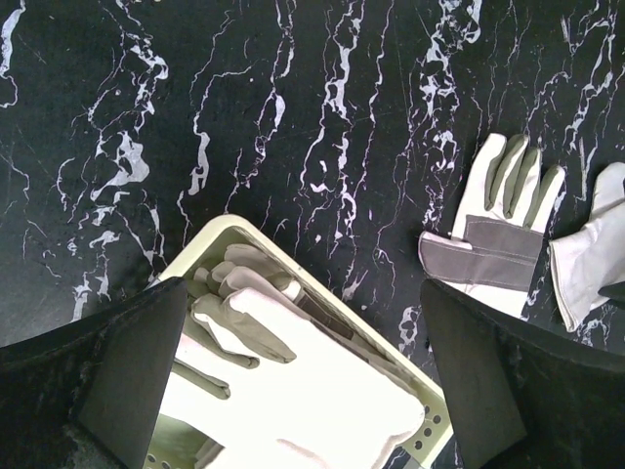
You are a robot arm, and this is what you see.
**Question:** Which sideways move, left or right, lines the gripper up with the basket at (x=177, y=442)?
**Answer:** Left.

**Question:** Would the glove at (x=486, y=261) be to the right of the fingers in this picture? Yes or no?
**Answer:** Yes.

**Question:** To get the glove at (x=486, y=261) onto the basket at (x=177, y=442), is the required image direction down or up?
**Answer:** Down.

